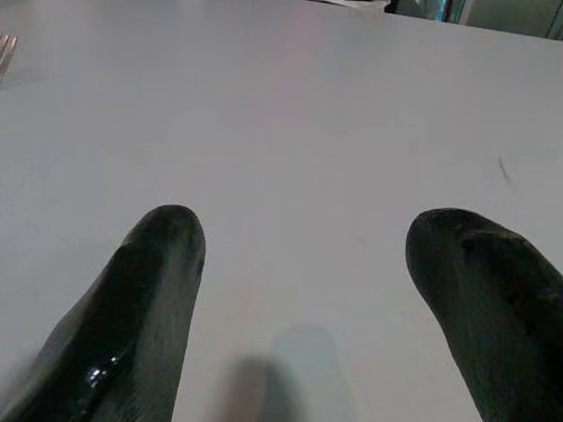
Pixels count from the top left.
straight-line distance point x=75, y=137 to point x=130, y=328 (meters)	0.199
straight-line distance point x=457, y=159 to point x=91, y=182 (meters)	0.202
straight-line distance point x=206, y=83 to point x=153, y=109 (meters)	0.060
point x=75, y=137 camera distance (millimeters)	234
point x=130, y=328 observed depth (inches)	2.5
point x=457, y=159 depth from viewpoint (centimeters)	27.3
